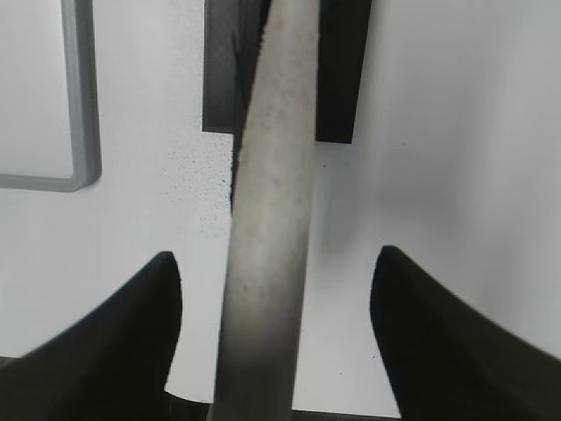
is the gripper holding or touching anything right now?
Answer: it doesn't look like it's gripping anything, since there's a visible gap between the fingers and the long pale grey thing in the middle.
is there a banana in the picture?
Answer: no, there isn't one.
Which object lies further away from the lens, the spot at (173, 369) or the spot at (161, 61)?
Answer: The spot at (173, 369).
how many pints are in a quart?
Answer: there are 2 pints in a quart.
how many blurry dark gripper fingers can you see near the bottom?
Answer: there are two of them.
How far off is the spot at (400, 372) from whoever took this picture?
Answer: 105mm from the camera.
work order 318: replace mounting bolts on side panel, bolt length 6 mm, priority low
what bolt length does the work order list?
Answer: the work order lists a bolt length of 6 mm.
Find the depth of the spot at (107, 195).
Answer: Roughly 241mm.
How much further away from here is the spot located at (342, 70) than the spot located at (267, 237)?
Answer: Depth difference is 123mm.
